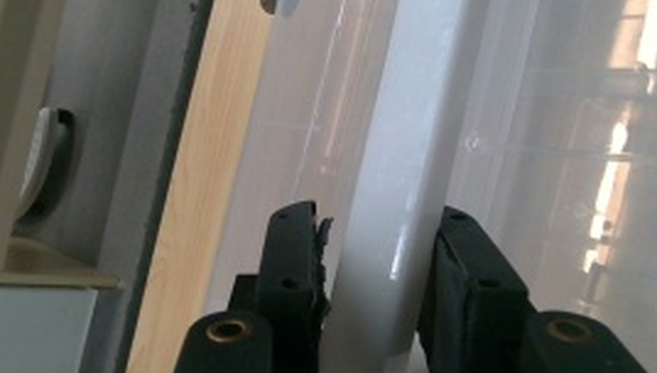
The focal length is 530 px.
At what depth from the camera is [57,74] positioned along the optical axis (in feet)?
6.234

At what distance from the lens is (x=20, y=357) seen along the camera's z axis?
1.279m

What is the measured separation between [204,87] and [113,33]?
1426 millimetres

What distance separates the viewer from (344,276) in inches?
3.85

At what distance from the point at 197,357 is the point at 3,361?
1.474 m

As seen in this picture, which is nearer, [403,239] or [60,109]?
[403,239]

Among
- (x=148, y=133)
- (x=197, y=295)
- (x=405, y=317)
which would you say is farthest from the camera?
(x=148, y=133)

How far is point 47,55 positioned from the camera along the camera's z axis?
1.291 metres

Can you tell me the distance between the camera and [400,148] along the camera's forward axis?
0.096 metres

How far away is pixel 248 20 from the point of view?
1.530 ft

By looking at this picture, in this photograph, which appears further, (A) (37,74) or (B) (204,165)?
(A) (37,74)

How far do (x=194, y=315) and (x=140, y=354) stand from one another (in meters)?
0.080

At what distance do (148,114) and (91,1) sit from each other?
23.66 inches

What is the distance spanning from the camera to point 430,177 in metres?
0.093

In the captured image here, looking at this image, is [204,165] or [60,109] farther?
[60,109]

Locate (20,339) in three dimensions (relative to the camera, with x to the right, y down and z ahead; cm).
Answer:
(-76.9, 38.3, 127.5)

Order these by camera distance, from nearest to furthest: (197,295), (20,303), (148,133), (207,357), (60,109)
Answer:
(207,357) < (197,295) < (20,303) < (148,133) < (60,109)

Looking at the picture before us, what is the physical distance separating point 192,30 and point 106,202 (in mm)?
574

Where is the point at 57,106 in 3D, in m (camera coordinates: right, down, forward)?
(-0.962, -0.283, 1.860)

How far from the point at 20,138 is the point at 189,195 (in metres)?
1.011

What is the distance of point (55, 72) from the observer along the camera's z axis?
75.22 inches

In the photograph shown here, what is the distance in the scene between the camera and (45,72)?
129.2cm

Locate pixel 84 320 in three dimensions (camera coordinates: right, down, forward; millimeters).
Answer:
(-668, 365, 1408)
